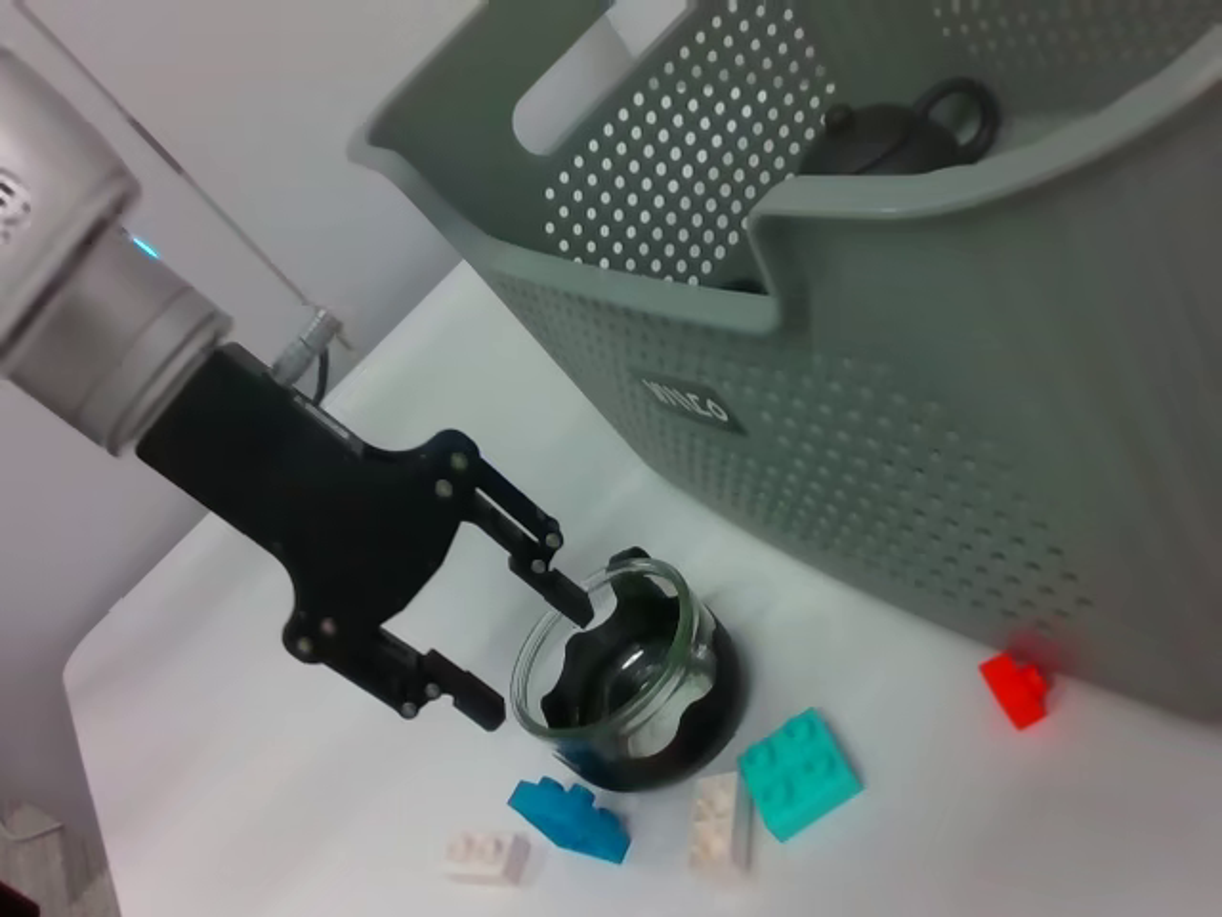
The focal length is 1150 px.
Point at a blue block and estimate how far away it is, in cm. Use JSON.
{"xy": [562, 812], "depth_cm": 39.2}
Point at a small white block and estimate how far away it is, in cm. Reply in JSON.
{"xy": [478, 858], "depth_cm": 43.0}
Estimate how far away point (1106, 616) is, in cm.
28.3
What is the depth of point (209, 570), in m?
0.754
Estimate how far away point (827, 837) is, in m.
0.358
